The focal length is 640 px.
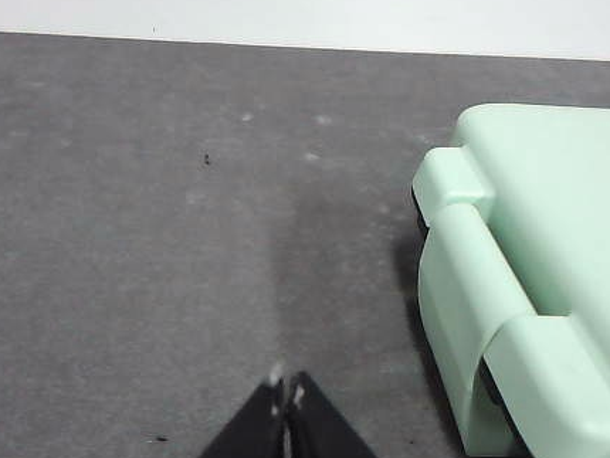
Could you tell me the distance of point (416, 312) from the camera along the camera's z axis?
331 millimetres

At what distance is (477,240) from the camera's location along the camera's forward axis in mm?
255

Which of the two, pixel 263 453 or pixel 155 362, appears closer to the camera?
pixel 263 453

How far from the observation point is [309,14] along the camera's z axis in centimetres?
68.5

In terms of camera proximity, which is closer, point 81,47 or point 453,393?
point 453,393

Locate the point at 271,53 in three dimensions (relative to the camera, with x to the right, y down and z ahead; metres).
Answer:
(-0.035, -0.184, 0.677)

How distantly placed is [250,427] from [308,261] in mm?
267

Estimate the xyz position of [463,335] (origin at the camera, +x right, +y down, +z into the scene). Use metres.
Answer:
(0.059, 0.040, 0.243)

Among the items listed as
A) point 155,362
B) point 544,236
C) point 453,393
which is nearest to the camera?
point 544,236

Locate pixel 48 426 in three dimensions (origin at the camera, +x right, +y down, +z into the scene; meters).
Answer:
(-0.102, 0.078, 0.253)

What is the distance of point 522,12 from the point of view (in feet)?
2.307

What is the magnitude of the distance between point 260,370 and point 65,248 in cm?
14.0

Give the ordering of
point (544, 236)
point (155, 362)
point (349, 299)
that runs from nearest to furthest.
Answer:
point (544, 236) → point (155, 362) → point (349, 299)

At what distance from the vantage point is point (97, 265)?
343mm

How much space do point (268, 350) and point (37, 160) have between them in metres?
0.239

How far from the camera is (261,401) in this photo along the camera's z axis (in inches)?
4.14

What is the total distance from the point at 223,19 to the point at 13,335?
0.472m

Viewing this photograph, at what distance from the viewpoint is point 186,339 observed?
0.985 feet

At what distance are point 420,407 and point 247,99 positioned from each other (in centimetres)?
35.6

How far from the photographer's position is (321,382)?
284 millimetres

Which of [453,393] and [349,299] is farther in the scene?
[349,299]

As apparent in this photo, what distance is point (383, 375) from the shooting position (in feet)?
0.957

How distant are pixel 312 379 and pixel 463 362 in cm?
7.3
